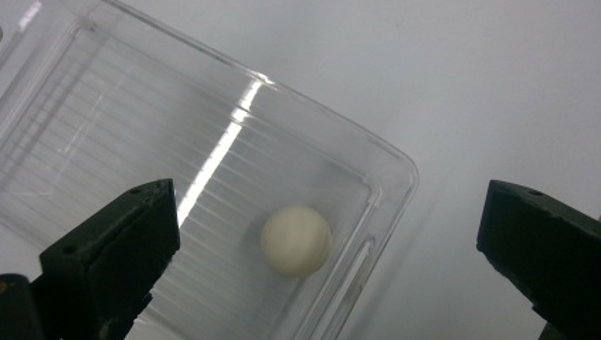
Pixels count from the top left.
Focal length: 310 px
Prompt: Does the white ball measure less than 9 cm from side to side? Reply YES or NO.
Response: YES.

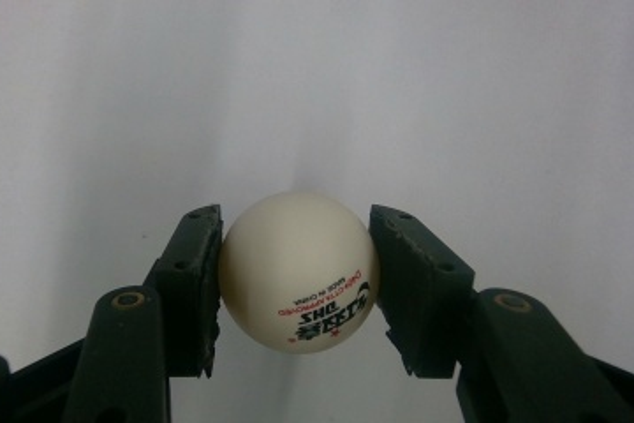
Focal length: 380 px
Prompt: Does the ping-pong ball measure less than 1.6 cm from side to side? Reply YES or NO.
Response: NO.

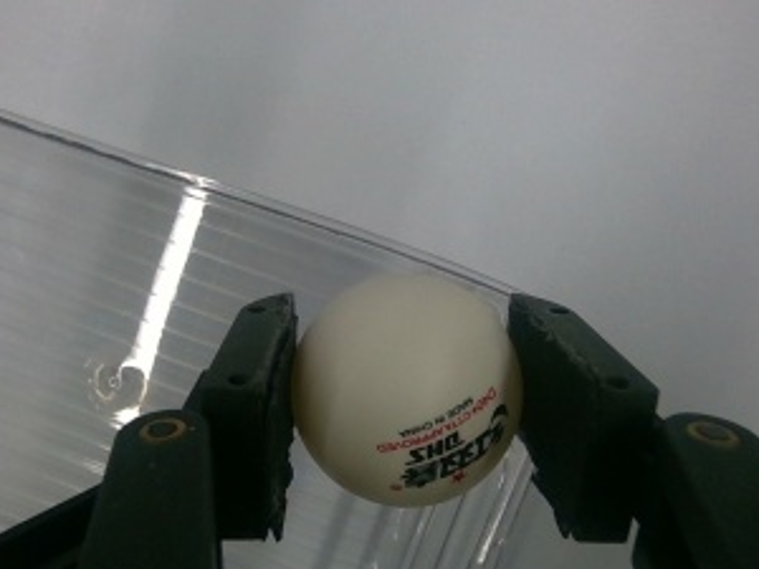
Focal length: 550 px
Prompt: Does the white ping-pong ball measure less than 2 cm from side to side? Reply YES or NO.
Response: NO.

